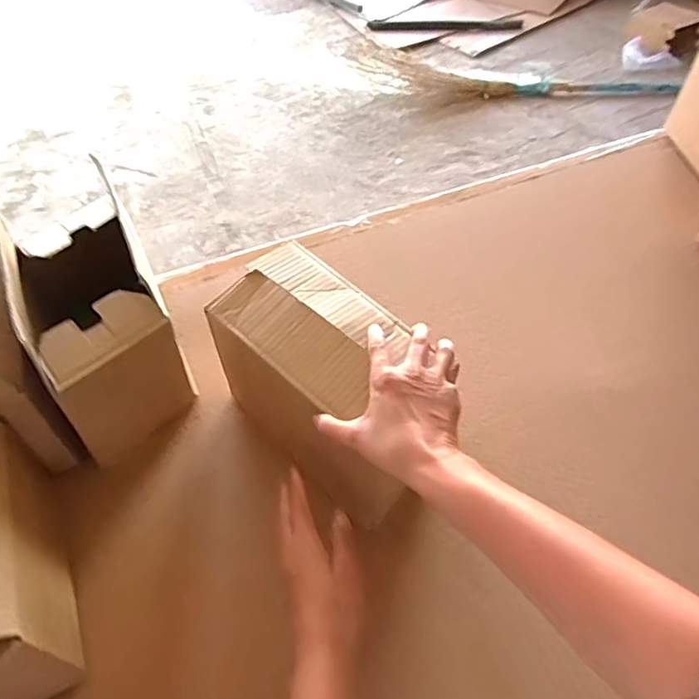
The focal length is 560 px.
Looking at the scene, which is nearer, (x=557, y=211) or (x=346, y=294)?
(x=346, y=294)

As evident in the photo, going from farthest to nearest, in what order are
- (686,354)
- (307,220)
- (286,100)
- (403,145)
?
(286,100)
(403,145)
(307,220)
(686,354)

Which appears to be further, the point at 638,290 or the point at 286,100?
the point at 286,100

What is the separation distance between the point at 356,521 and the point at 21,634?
296 mm

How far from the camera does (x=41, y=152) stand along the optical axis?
2241 millimetres

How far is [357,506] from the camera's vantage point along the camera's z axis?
568 millimetres

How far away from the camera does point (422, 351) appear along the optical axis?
48.5 cm

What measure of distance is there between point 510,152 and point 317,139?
0.776 m

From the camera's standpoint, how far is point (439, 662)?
1.697 ft

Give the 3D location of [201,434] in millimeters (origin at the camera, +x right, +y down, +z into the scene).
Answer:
(-173, 97, 645)

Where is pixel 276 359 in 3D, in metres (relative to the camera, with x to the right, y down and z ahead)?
(-0.068, 0.008, 0.512)

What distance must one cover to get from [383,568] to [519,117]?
221.6 centimetres

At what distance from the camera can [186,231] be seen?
6.441 feet

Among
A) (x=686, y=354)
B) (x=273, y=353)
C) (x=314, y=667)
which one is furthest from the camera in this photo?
(x=686, y=354)

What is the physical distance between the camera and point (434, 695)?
50.4 cm

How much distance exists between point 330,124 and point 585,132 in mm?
1046

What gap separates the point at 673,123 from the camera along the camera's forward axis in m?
0.913

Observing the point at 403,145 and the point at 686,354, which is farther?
the point at 403,145

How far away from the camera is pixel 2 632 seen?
1.265ft

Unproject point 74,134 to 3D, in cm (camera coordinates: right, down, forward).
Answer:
(-122.5, -95.6, 232.2)

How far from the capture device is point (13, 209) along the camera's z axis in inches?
79.43

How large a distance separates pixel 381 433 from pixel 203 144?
7.208 feet

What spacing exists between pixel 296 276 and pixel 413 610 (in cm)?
33.1
